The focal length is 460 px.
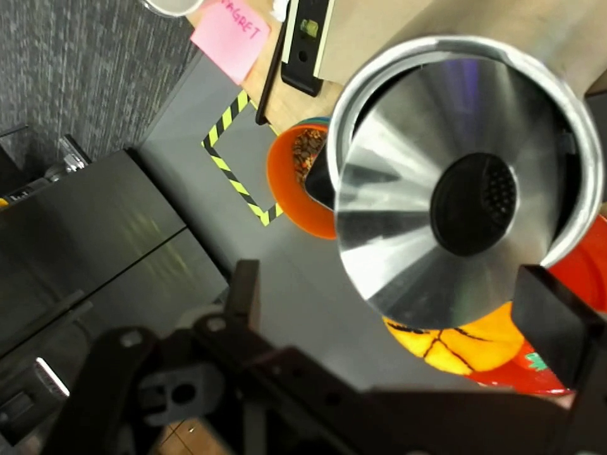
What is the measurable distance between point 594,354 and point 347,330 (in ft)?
7.491

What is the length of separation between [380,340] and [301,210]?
1.846 metres

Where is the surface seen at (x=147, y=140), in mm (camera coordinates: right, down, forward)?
(-813, -454, 2419)

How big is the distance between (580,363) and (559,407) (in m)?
0.041

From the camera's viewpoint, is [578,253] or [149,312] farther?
[149,312]

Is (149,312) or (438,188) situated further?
(149,312)

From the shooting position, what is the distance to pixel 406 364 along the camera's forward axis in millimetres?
2208

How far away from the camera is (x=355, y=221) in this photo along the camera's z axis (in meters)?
0.171

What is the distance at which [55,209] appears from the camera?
2154mm

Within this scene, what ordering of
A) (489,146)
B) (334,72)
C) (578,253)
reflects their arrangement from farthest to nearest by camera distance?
1. (334,72)
2. (578,253)
3. (489,146)

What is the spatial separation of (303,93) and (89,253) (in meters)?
2.038

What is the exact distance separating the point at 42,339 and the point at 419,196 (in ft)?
7.336

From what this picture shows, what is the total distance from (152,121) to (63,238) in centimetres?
70.5

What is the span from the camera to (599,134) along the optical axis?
165 millimetres

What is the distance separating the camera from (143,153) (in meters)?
2.499

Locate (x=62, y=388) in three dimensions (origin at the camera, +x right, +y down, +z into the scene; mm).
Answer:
(-1053, 705, 2029)

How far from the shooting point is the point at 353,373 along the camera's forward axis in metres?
2.469

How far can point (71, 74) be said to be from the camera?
2450 mm

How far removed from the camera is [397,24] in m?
0.384

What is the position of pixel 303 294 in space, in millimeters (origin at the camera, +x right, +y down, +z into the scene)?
(-2, 344, 2367)

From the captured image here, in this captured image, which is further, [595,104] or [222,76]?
[222,76]

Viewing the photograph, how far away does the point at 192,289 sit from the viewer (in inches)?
101.48

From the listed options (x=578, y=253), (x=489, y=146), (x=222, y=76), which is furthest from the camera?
(x=222, y=76)
